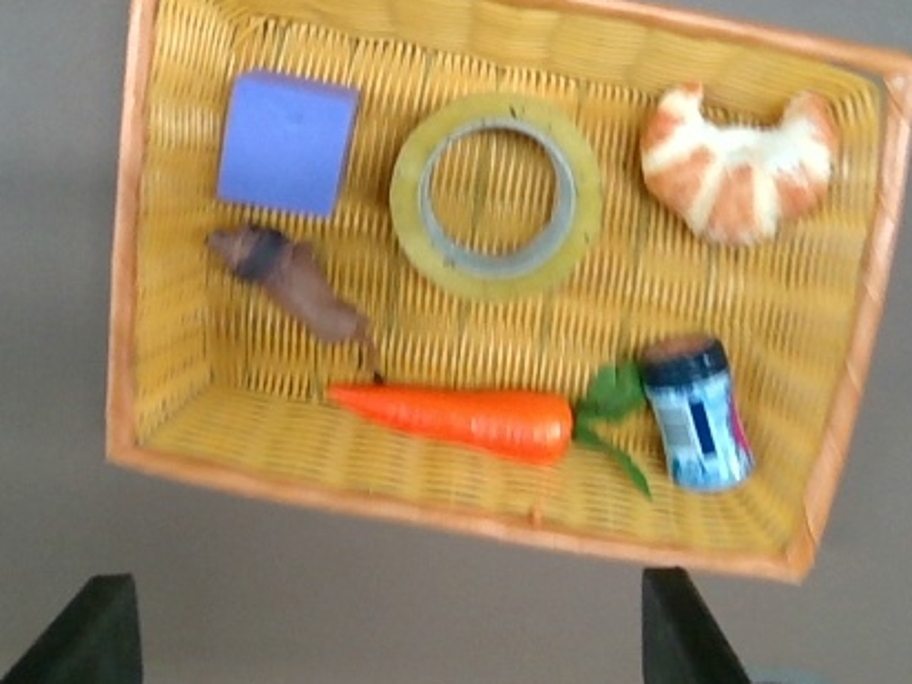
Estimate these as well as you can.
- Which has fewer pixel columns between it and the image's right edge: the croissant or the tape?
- The croissant
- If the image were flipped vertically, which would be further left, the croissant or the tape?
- The tape
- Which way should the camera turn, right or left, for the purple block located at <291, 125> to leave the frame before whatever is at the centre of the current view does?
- Right
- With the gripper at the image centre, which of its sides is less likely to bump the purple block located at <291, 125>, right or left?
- Right
